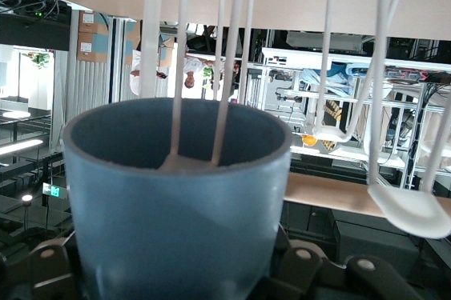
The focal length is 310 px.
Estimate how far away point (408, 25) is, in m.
0.575
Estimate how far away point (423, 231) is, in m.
0.095
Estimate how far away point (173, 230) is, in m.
0.080
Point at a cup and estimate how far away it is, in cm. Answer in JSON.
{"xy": [181, 235], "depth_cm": 8.1}
